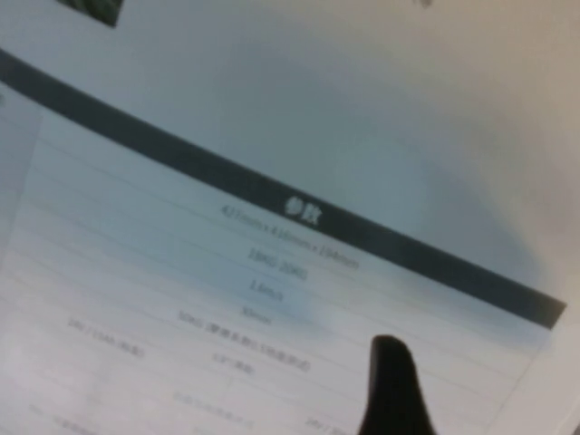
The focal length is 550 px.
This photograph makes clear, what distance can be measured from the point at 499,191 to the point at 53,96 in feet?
0.398

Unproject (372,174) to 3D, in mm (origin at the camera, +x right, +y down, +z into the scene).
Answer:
(21, -14, 141)

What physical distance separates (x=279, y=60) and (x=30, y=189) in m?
0.082

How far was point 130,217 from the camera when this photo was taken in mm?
155

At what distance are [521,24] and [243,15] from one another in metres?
0.066

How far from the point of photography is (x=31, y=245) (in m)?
0.164

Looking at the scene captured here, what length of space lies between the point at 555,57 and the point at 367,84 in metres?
0.044

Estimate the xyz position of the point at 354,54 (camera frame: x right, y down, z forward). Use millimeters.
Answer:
(16, -43, 135)

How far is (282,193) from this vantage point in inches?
5.72

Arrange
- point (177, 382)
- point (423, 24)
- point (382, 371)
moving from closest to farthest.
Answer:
point (382, 371), point (423, 24), point (177, 382)

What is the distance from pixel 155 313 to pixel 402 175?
3.15 inches

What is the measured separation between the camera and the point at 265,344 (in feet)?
0.512

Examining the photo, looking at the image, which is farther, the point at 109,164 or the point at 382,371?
the point at 109,164

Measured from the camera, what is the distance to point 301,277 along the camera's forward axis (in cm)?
15.0

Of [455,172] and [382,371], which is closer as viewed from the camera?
[382,371]

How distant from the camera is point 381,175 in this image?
140 mm

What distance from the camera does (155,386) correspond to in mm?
166

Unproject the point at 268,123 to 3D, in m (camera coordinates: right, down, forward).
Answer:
(-0.005, -0.027, 0.142)

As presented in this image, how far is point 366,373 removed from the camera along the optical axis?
153 millimetres

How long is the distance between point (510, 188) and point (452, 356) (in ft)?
0.155

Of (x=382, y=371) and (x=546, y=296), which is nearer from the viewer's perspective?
(x=382, y=371)

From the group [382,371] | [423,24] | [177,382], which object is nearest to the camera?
[382,371]

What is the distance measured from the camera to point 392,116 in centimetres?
13.7
